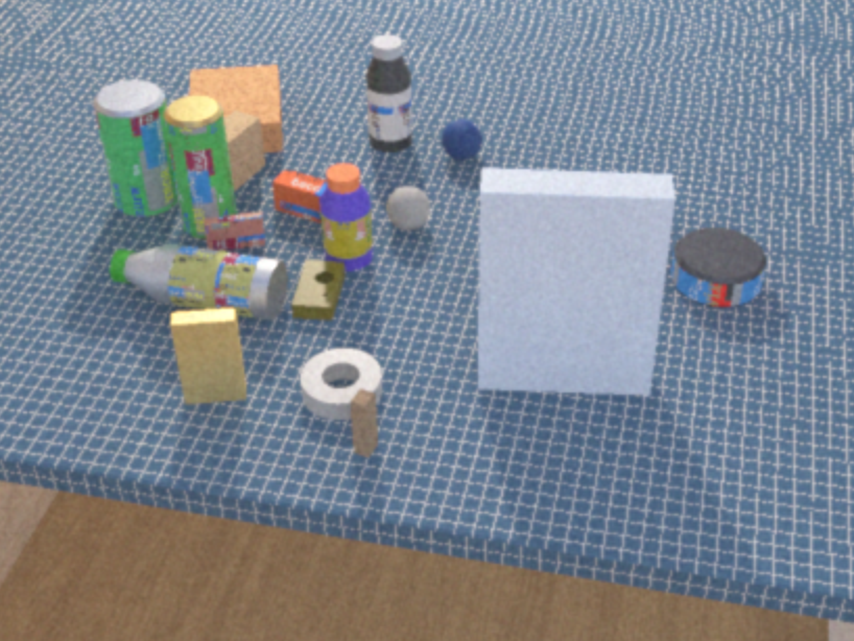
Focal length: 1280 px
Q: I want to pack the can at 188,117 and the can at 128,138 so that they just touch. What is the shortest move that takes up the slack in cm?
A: 2.1
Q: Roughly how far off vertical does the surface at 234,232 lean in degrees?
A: 1
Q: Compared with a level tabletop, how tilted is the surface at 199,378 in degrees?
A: 90
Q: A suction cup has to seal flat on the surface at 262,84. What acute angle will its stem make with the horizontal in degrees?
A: 90
